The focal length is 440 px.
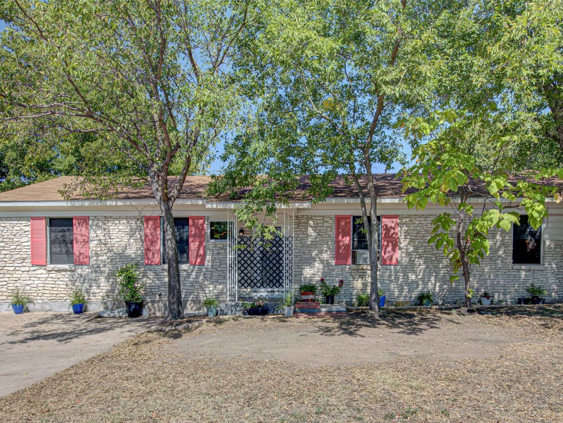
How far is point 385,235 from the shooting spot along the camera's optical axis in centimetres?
1196

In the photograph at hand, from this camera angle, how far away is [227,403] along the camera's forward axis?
16.8 feet

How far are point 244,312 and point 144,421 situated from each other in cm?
656

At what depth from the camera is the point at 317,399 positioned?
511 cm

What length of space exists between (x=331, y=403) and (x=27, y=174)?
20.3 m

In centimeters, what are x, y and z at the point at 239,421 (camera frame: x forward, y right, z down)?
(463, -44, 222)

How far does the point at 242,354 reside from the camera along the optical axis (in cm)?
735

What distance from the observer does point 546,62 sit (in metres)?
8.45

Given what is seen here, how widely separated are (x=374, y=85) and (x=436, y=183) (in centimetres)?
565

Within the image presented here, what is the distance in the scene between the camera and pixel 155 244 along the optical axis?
12204mm

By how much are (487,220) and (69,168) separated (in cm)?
1981

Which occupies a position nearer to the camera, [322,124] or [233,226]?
[322,124]

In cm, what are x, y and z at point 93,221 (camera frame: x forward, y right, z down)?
(1248, -530, 27)

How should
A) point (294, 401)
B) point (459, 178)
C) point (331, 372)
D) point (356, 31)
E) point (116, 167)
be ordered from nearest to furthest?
1. point (459, 178)
2. point (294, 401)
3. point (331, 372)
4. point (356, 31)
5. point (116, 167)

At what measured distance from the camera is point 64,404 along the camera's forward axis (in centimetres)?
535

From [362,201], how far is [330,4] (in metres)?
4.54

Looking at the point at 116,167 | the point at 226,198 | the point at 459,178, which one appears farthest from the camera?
the point at 116,167

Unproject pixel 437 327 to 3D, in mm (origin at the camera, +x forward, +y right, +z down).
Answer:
(9170, 3310, 2456)

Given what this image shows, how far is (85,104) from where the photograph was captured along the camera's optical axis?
30.0 ft

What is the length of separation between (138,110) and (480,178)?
24.9ft

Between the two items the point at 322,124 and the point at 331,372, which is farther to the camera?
the point at 322,124

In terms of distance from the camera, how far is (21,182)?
2175 cm

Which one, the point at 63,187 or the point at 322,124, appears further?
the point at 63,187
